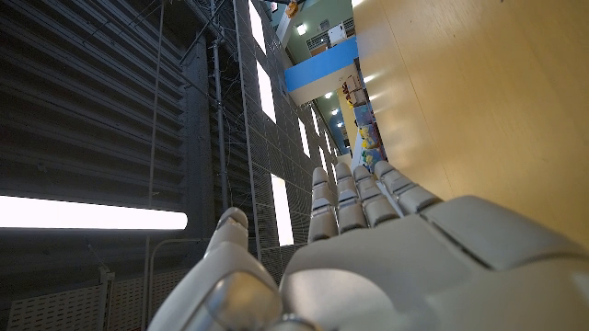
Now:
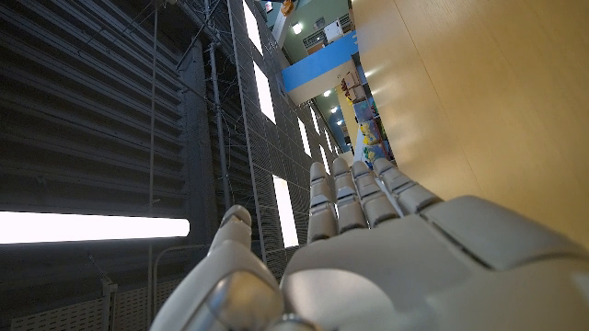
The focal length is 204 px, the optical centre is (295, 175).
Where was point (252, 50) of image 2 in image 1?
[256, 48]
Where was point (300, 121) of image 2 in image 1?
[300, 122]
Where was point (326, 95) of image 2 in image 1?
[327, 97]
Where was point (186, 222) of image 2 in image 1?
[183, 215]
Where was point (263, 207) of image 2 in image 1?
[260, 205]
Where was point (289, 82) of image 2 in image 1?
[291, 82]
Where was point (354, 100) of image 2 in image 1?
[355, 104]
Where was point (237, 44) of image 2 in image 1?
[241, 42]
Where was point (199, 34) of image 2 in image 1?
[203, 30]
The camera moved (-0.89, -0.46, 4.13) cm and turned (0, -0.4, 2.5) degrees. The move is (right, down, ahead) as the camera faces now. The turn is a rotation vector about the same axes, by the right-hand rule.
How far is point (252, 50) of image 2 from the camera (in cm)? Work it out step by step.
In image 1: (256, 48)
Lens distortion: small, but non-square pixels can throw off triangulation
Depth by eye ≈ 483.3 cm
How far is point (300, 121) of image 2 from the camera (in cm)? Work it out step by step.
In image 1: (300, 122)
Lens distortion: small
With the camera's turn undone = (300, 122) rotated by (0, 0.4, -2.5) degrees = (299, 122)
Disparity in x = 299 - 300 = -1 px, too small to triangulate
Depth by eye ≈ 652.0 cm
